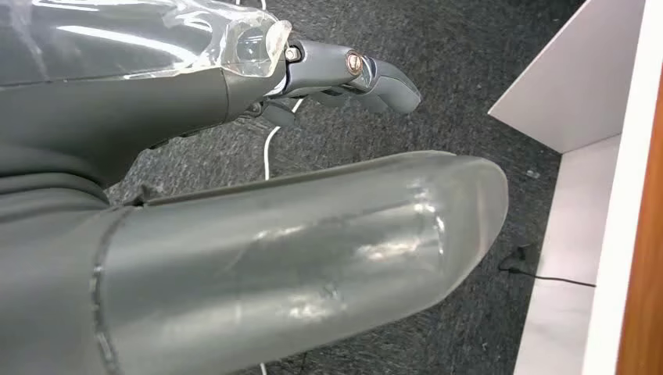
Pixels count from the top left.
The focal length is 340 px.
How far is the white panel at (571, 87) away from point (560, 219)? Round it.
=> Roughly 0.36 metres.
